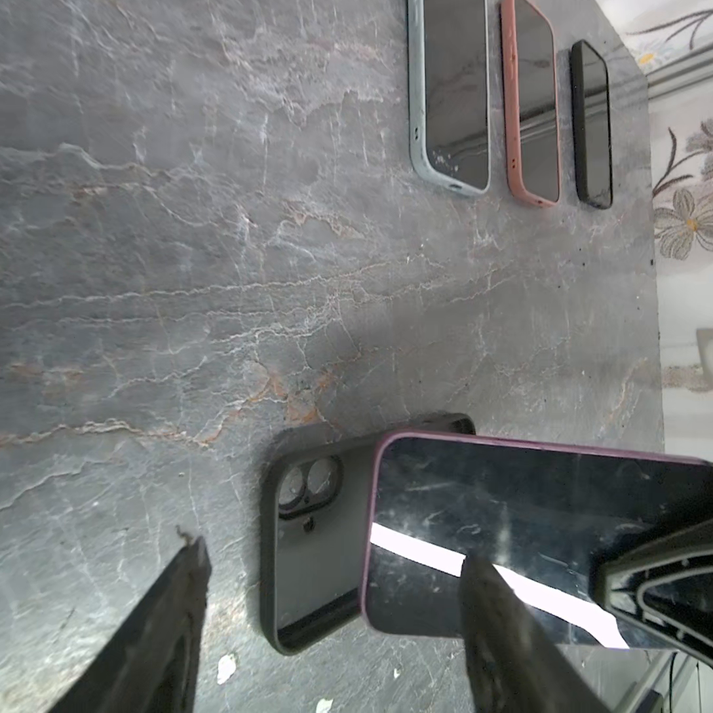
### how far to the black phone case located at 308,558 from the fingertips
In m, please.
0.111 m

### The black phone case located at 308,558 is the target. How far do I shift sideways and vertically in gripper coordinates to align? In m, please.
left 0.010 m / down 0.088 m

